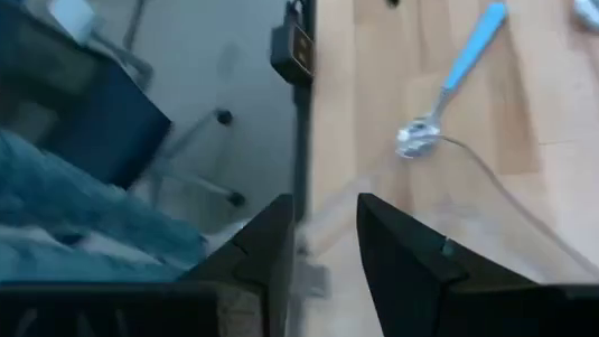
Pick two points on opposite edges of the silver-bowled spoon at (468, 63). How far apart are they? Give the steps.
True span ≈ 15.6 cm
Edge pixels: (403, 156), (506, 12)
Span in the image = sqrt((506 - 403)^2 + (156 - 12)^2) = 177 px
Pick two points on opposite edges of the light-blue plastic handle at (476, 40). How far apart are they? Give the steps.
True span ≈ 8.8 cm
Edge pixels: (445, 88), (502, 4)
Span in the image = sqrt((502 - 445)^2 + (88 - 4)^2) = 102 px
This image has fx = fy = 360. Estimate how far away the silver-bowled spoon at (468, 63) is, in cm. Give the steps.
Distance from the camera = focal length * true span / span in the image = 360 * 15.6 / 177 = 31.7 cm
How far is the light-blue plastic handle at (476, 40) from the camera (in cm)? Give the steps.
Distance from the camera = focal length * true span / span in the image = 360 * 8.8 / 102 = 31.1 cm
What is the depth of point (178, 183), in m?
1.60
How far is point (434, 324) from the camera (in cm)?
6.1
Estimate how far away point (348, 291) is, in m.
0.29
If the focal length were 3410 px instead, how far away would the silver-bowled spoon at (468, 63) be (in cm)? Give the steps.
Distance from the camera = focal length * true span / span in the image = 3410 * 15.6 / 177 = 300.5 cm
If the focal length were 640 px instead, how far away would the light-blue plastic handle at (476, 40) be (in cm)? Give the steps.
Distance from the camera = focal length * true span / span in the image = 640 * 8.8 / 102 = 55.2 cm
